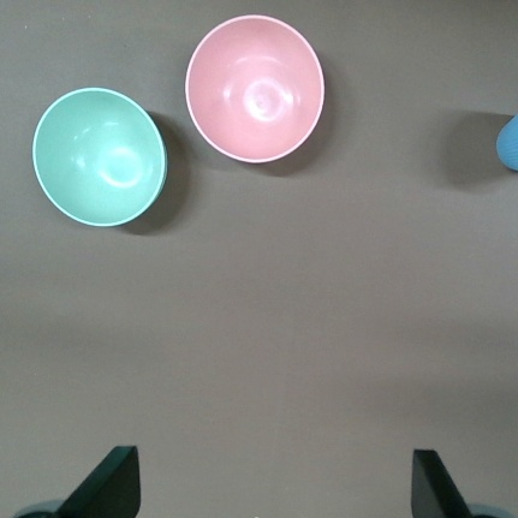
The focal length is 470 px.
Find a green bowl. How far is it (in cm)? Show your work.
Pixel: (97, 144)
Edge pixels: (54, 202), (144, 111)
Apparent size = √((144 - 54)² + (202 - 111)²) = 128 px
Real size ≈ 13.5 cm
Distance from the camera = focal length · real size / apparent size = 470 · 13.5 / 128 = 49.6 cm
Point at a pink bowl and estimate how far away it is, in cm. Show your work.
Pixel: (255, 78)
Edge pixels: (204, 38), (305, 139)
Apparent size = √((305 - 204)² + (139 - 38)²) = 143 px
Real size ≈ 13.6 cm
Distance from the camera = focal length · real size / apparent size = 470 · 13.6 / 143 = 44.7 cm
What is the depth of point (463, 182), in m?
0.511
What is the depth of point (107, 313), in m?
0.553
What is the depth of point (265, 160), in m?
0.460
